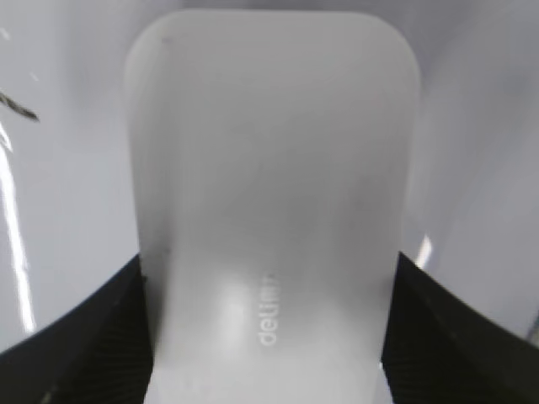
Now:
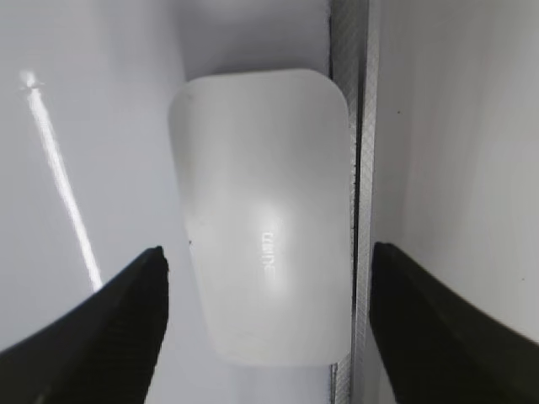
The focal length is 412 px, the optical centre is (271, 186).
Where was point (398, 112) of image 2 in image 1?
out of view
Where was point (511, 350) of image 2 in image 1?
on the gripper
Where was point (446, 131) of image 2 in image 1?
out of view
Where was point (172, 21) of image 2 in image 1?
out of view
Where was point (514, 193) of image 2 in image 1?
out of view
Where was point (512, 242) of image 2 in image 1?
out of view
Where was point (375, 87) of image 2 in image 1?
out of view
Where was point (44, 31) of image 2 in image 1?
out of view
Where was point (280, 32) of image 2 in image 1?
out of view
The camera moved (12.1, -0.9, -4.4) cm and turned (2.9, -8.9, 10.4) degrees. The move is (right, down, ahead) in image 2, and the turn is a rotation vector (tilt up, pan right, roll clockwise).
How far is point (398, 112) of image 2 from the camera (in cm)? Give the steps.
Match in image 1: out of view, so can't triangulate
Estimated depth ≈ 18.4 cm
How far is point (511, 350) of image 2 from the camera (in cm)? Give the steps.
Match in image 1: it moves with the camera, so can't triangulate
Estimated depth ≈ 7.0 cm
